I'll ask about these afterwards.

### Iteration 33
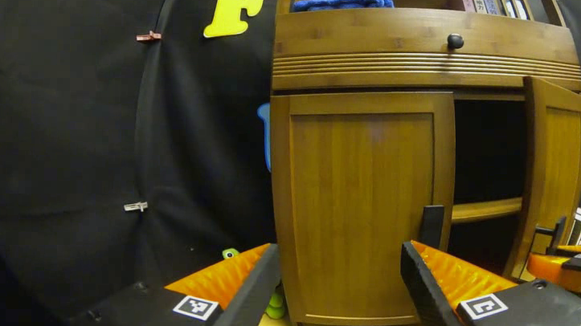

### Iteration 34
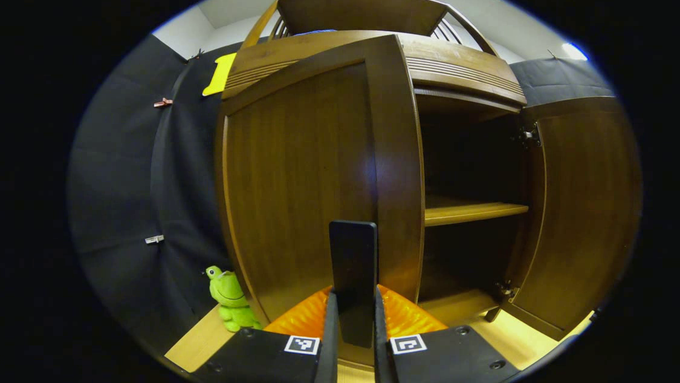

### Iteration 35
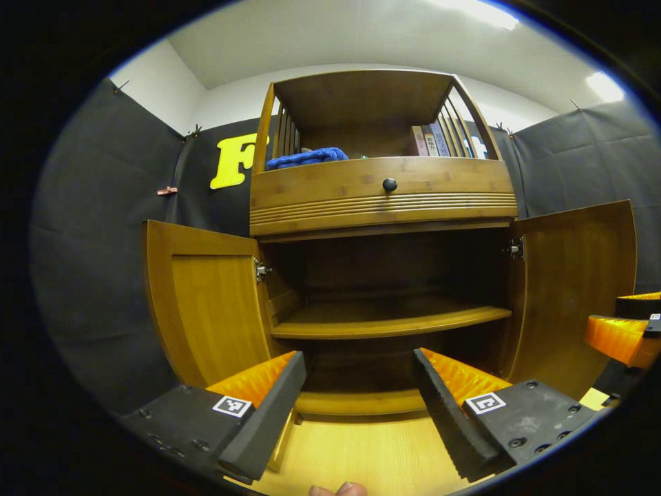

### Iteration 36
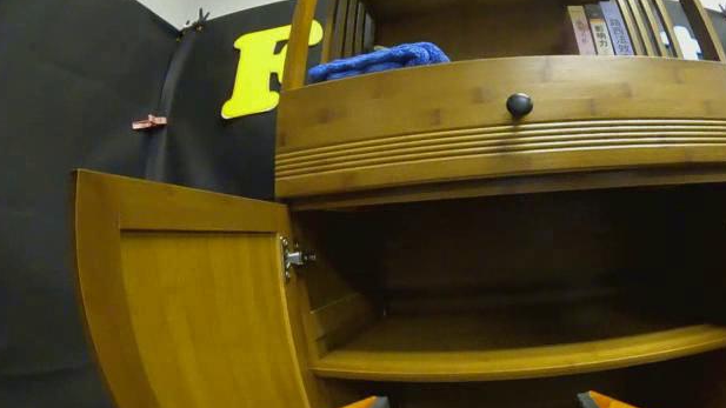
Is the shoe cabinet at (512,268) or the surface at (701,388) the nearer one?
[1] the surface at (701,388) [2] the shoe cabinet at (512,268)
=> [1]
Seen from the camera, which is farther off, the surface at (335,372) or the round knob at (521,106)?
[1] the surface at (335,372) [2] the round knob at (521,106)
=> [1]
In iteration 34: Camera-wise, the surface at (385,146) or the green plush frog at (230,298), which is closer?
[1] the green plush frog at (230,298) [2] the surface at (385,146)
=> [2]
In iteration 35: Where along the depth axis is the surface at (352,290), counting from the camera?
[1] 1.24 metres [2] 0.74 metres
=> [2]
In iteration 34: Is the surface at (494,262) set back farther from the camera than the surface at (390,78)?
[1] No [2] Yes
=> [2]
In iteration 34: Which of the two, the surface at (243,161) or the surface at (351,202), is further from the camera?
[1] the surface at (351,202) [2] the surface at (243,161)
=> [2]
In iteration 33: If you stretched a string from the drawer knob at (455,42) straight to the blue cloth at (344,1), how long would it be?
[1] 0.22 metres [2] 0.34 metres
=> [1]
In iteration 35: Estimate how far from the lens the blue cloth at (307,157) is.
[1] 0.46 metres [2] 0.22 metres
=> [1]
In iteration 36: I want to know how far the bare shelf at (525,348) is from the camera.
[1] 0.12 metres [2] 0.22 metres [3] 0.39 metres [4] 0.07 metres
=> [3]
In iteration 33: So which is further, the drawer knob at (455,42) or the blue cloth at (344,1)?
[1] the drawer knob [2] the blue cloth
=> [2]
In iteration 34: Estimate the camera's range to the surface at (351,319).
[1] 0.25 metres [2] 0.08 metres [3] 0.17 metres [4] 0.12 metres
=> [4]
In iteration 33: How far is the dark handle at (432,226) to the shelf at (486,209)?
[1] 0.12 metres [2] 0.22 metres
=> [1]
